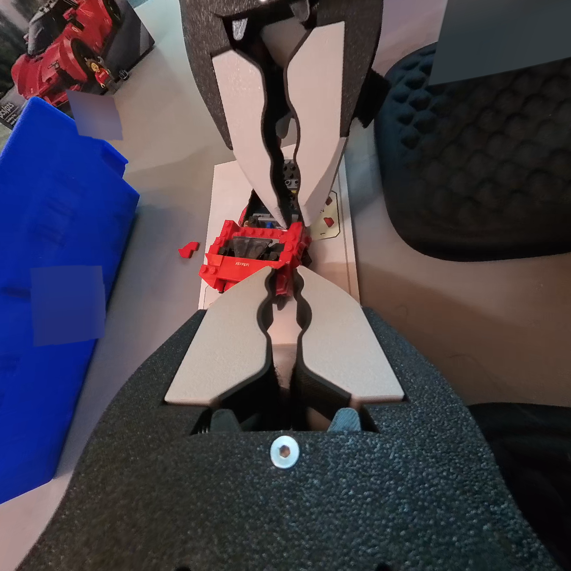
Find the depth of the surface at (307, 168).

13.2 cm

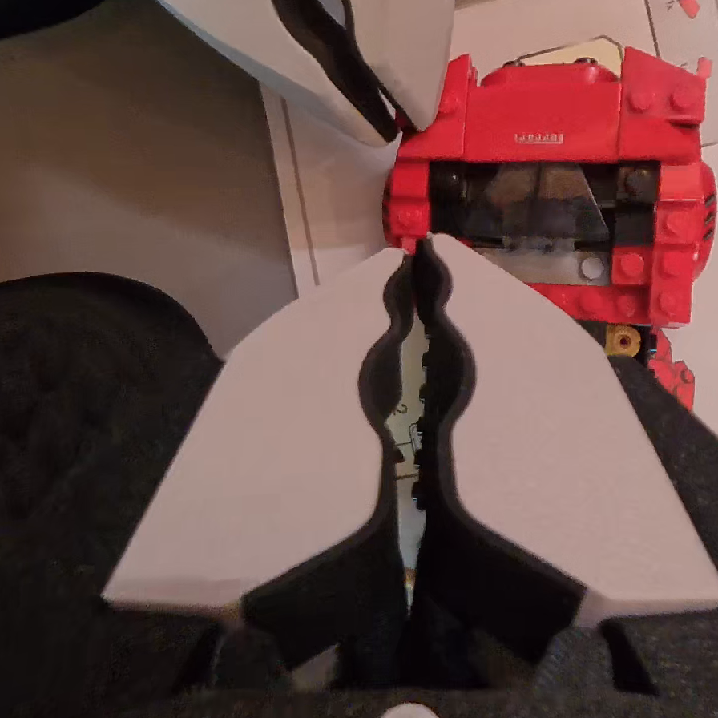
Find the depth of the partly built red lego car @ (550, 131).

12.8 cm

